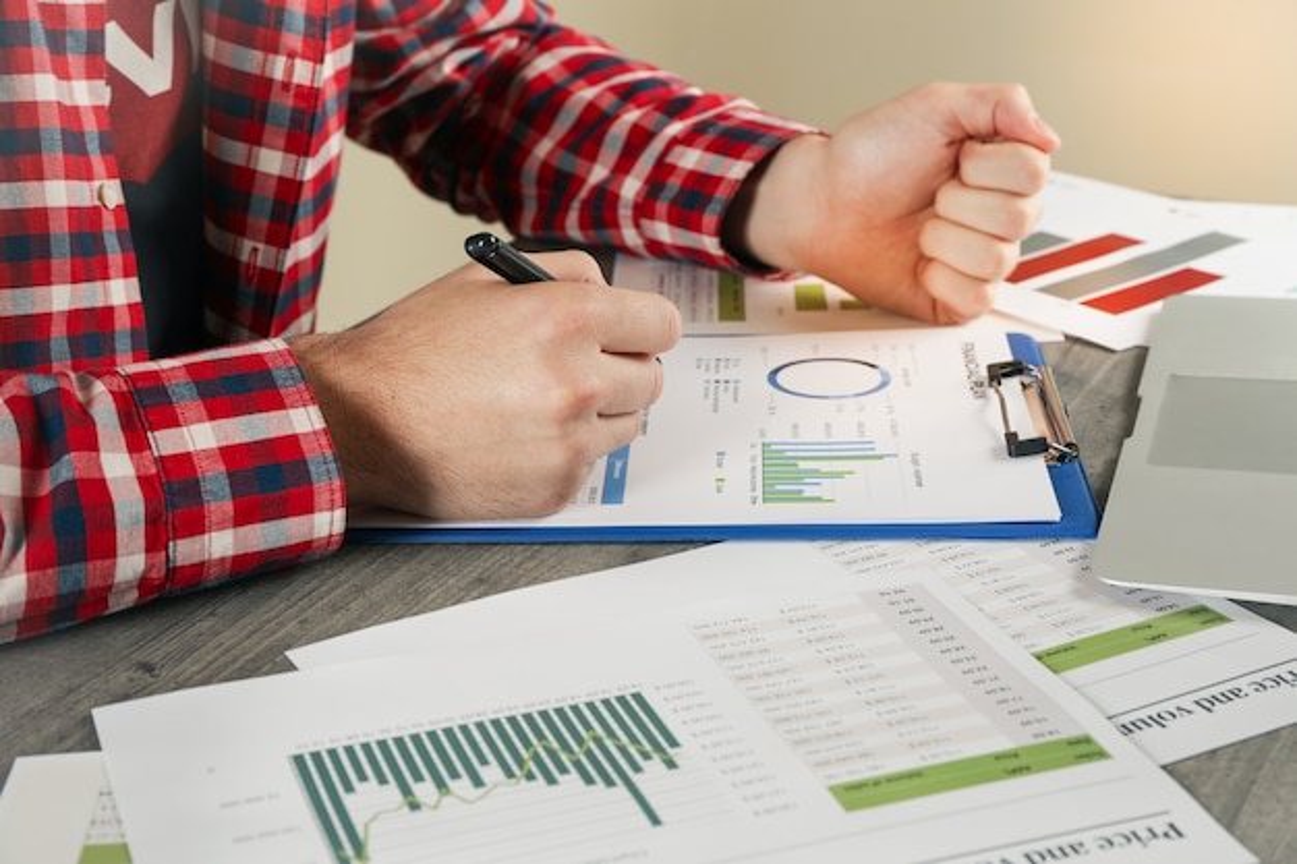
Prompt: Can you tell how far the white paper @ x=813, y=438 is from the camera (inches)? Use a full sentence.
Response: The distance from the camera to the white paper @ x=813, y=438 comes out to 35.8 inches.

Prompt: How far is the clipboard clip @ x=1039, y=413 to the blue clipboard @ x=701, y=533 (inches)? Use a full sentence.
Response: The segment joining the clipboard clip @ x=1039, y=413 and the blue clipboard @ x=701, y=533 has a length of 6.1 inches.

